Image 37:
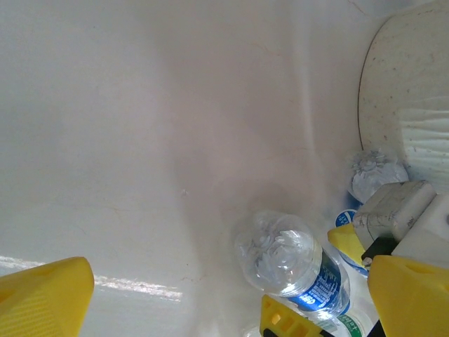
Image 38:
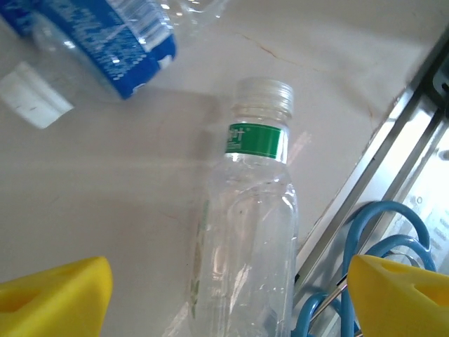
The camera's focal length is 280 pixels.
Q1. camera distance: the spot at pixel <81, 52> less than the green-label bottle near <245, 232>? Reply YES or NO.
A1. YES

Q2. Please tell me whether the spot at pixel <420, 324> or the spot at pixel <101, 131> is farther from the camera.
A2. the spot at pixel <101, 131>

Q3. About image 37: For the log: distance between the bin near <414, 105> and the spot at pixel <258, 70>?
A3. 16 cm

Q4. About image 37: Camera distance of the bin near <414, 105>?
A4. 26 cm

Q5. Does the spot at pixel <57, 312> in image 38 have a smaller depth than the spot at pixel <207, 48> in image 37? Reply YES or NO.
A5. YES

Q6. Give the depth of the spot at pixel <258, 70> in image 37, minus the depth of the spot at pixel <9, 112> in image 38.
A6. 5 cm

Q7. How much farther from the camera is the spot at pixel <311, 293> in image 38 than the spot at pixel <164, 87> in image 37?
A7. 4 cm

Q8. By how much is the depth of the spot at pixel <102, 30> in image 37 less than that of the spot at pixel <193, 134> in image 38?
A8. 4 cm

